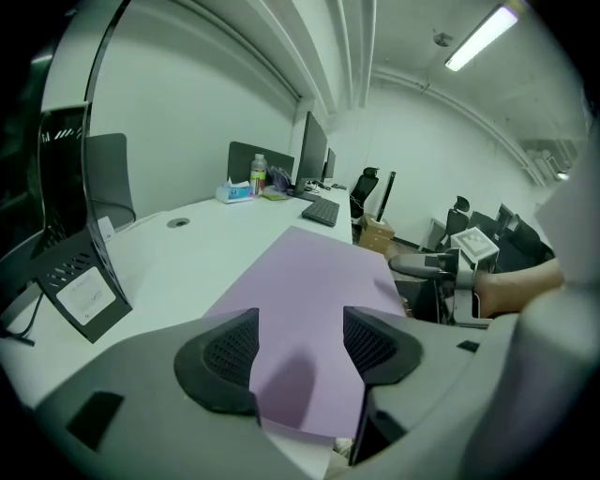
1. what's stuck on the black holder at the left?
a white label with faint printing
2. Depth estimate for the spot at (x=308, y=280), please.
Approximately 199 mm.
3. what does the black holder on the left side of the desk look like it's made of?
it looks like it's made of black metal with holes punched in it.
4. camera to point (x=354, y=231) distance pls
Approximately 2587 mm.
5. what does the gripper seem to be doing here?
handling a flat purple sheet or folder at the desk
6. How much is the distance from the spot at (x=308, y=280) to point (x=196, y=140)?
Approximately 878 mm.
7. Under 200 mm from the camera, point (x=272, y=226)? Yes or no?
No.
